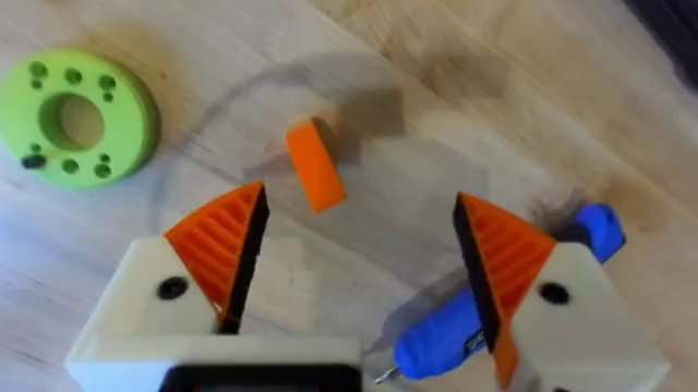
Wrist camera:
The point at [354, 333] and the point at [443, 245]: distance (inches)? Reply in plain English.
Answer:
The direct distance between the point at [354, 333] and the point at [443, 245] works out to 4.2 in.
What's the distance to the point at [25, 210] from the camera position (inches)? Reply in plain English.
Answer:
The point at [25, 210] appears at a camera distance of 10.9 in.
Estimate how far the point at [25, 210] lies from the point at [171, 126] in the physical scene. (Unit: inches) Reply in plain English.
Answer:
Straight-line distance, the point at [171, 126] to the point at [25, 210]: 4.7 in.
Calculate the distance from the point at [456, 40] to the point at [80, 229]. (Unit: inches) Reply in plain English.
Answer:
The vector from the point at [456, 40] to the point at [80, 229] has a length of 11.9 in.
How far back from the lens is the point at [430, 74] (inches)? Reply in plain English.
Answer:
The camera's distance to the point at [430, 74] comes out to 11.4 in.
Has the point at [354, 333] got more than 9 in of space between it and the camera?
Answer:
Yes
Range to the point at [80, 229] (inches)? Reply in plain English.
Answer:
From the look of it, the point at [80, 229] is 11.3 in from the camera.
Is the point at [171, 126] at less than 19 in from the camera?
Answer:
Yes
